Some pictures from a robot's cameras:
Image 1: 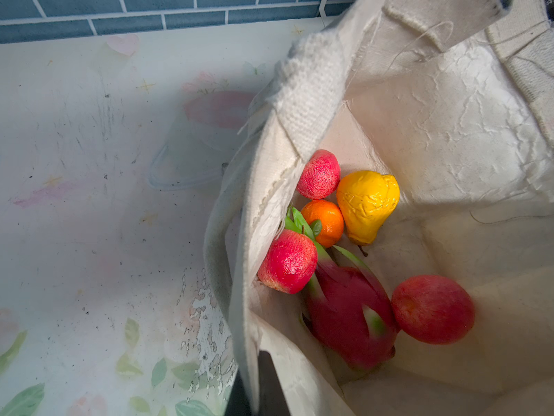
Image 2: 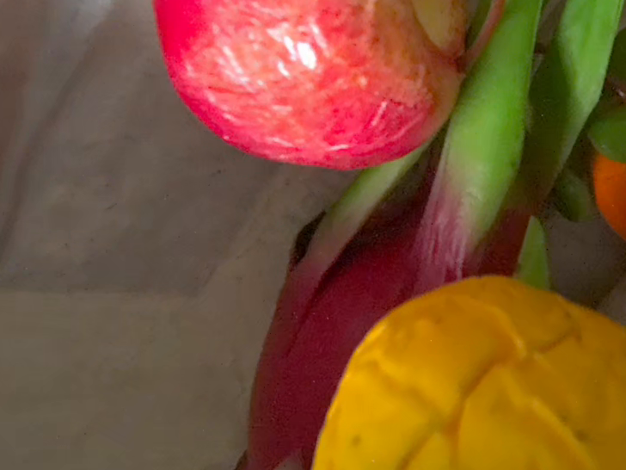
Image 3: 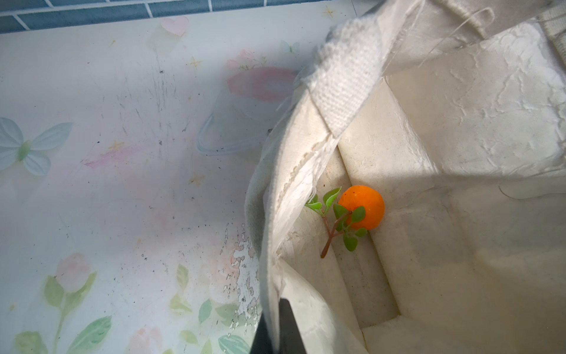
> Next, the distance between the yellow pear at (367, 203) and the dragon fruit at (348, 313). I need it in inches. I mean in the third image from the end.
roughly 4.1 inches
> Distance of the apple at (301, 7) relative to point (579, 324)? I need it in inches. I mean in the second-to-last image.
roughly 2.3 inches
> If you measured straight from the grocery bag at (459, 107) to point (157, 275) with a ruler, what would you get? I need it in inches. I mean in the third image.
roughly 15.3 inches
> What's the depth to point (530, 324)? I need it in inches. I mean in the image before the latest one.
roughly 2.8 inches
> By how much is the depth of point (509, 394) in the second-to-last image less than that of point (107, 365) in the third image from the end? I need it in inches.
6.6 inches
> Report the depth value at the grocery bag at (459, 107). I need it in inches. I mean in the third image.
roughly 7.3 inches
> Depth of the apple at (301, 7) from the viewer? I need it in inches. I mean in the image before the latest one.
roughly 3.5 inches
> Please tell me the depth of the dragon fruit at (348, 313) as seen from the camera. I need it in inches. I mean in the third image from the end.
roughly 8.1 inches
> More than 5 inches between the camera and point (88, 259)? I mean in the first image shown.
yes
